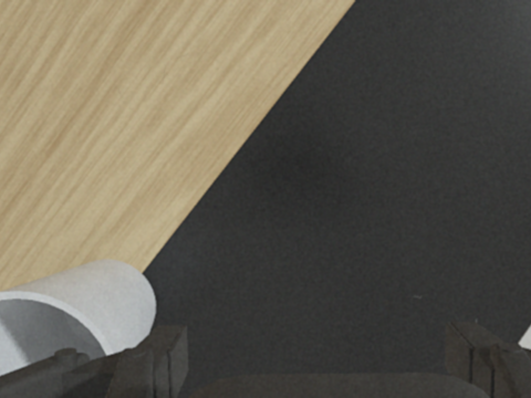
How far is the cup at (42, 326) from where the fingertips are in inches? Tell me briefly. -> 8.0 in away.
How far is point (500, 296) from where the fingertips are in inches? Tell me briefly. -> 8.1 in away.
